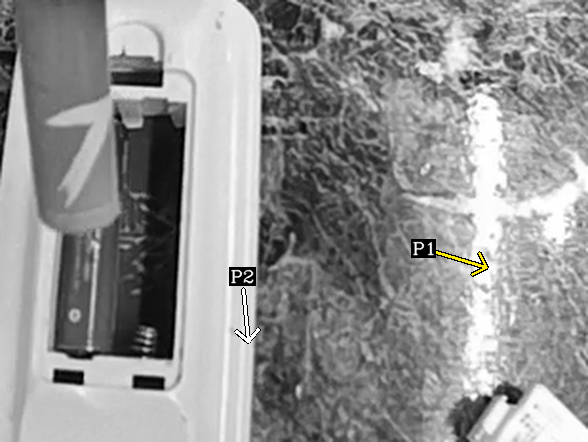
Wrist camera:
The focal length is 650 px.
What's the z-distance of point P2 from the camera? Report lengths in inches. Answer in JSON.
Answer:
{"estimate_in": 4.3}
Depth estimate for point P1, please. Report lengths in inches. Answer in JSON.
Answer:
{"estimate_in": 5.5}
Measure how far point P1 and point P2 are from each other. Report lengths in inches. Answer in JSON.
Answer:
{"estimate_in": 2.3}
